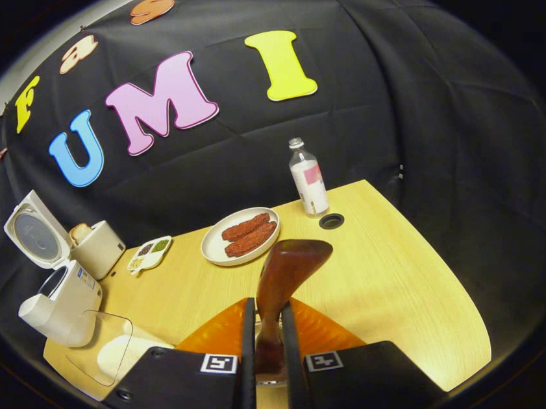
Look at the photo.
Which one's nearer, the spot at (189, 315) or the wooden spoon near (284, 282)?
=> The wooden spoon near (284, 282) is closest.
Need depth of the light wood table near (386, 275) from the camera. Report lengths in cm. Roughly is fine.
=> It's roughly 25 centimeters from the lens.
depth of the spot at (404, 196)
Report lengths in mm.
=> Estimated at 716 millimeters.
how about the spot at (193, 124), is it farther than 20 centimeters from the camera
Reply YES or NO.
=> YES
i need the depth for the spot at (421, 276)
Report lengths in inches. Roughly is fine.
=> About 9 inches from the camera.
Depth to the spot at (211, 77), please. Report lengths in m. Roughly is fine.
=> Approximately 0.50 meters.
